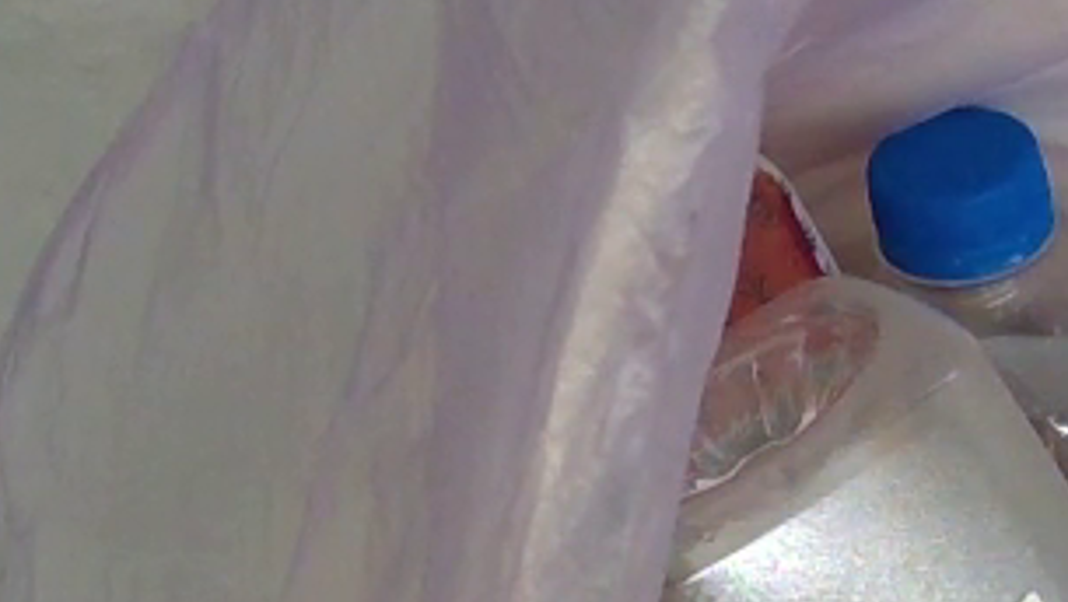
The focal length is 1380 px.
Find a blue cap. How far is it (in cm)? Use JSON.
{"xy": [961, 180], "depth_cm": 23.8}
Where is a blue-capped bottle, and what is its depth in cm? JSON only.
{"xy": [978, 246], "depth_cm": 23.8}
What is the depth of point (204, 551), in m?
0.34
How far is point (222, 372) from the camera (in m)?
0.35
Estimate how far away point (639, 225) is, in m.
0.07
